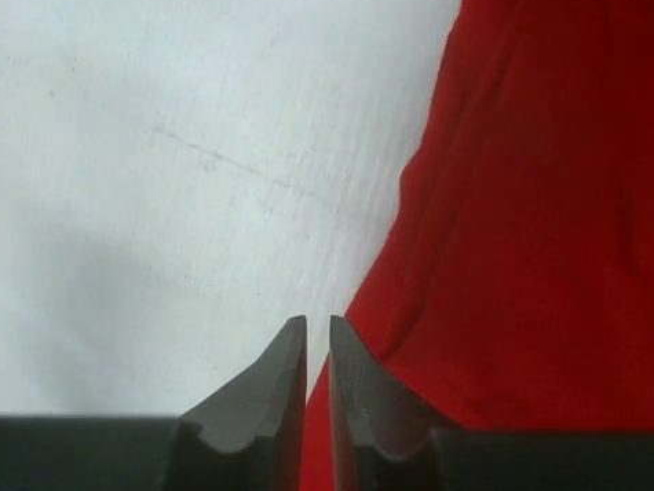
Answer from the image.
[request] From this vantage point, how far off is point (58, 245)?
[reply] Roughly 276 millimeters.
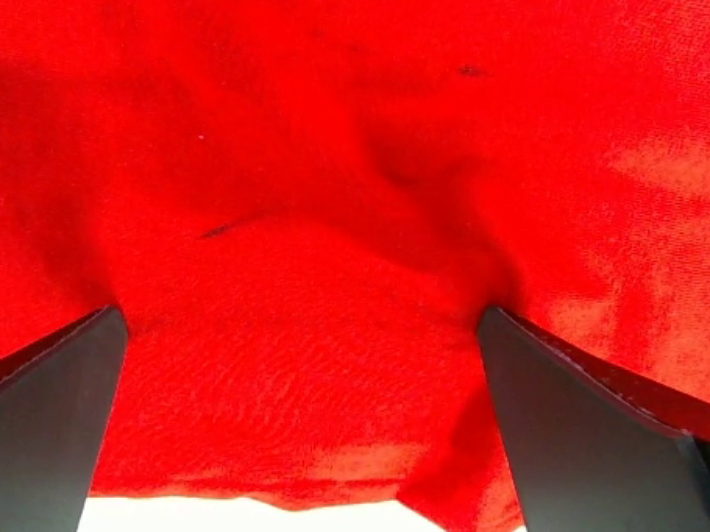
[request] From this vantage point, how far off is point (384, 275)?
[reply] Roughly 139 millimeters.
